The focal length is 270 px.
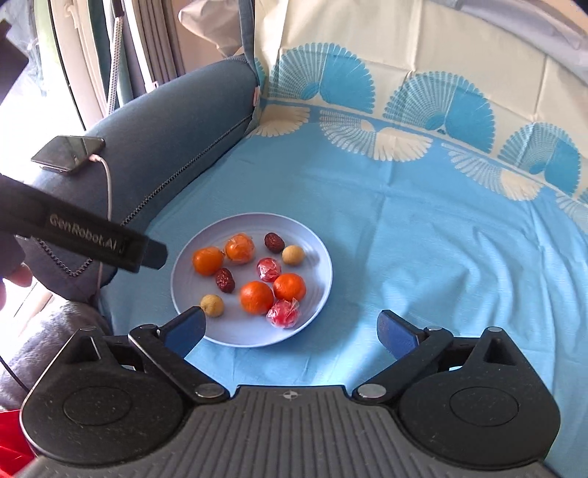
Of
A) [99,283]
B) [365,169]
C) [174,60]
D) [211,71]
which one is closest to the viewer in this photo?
[99,283]

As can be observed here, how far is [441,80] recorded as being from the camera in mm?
439

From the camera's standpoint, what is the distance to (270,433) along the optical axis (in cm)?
4.5

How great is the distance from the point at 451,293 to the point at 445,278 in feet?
0.075

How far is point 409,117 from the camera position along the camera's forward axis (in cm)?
51.9

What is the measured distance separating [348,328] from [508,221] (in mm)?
356

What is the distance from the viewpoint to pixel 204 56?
0.792 meters

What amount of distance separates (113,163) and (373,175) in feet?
1.375

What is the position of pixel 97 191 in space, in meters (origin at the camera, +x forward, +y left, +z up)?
(0.292, 0.256, 0.072)

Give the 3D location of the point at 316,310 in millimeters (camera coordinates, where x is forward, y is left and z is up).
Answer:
(282, -26, -67)

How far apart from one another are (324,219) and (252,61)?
0.466 metres

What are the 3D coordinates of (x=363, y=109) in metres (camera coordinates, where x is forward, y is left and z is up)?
(0.552, -0.162, 0.307)

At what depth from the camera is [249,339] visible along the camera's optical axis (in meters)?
0.272

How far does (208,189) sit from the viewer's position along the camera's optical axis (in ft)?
1.424

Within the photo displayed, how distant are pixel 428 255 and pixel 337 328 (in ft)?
0.553

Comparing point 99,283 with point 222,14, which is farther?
point 222,14

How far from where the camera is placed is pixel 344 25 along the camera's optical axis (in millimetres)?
444

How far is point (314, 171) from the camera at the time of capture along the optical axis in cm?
47.4

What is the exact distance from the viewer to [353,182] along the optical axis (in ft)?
1.472

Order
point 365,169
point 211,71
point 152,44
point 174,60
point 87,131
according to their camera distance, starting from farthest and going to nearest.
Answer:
point 174,60 > point 152,44 > point 211,71 > point 365,169 > point 87,131

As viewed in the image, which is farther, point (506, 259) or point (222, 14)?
point (222, 14)

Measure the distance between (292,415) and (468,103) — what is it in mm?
642

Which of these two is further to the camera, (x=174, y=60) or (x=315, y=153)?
(x=174, y=60)
